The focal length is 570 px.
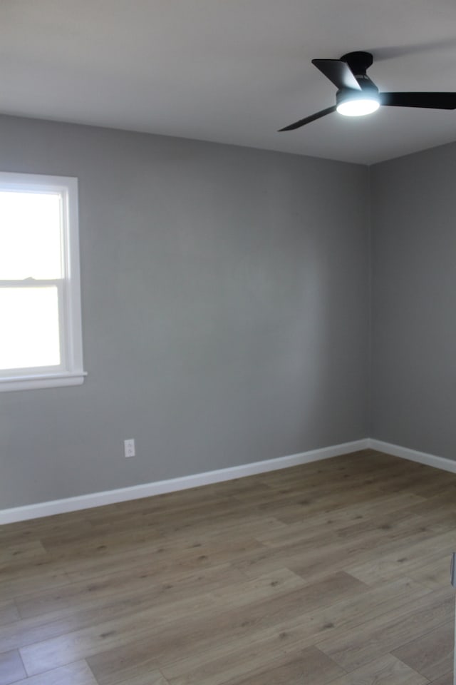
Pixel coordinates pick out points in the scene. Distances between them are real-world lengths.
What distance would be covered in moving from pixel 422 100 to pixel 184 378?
7.91 ft

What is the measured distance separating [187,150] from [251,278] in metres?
1.05

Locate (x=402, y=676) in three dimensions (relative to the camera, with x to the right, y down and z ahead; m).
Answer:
(0.64, 1.23, 2.11)

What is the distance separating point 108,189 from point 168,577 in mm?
2421

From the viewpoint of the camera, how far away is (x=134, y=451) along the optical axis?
3.98 meters

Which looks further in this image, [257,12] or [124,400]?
[124,400]

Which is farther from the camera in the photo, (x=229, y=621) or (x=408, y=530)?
(x=408, y=530)

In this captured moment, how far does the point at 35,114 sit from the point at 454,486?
374 centimetres

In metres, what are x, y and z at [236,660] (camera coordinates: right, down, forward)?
(0.03, 1.23, 2.21)

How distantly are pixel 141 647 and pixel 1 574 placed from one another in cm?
101

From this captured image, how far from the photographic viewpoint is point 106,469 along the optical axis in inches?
153

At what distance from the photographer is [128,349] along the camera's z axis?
3924 mm

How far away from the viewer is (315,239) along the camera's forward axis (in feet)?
15.5

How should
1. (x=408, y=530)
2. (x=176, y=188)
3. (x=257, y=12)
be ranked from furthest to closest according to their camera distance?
(x=176, y=188), (x=408, y=530), (x=257, y=12)

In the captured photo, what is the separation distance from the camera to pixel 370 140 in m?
4.16

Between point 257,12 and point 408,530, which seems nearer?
point 257,12

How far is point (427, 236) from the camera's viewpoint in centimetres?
455

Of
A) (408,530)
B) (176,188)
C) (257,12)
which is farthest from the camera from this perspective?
(176,188)

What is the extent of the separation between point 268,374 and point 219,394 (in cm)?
47

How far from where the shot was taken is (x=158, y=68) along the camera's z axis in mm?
2754

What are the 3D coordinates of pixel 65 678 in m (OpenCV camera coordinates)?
(-0.61, 1.25, 2.13)

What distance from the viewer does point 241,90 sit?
3.09 meters

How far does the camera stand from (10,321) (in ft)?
11.7
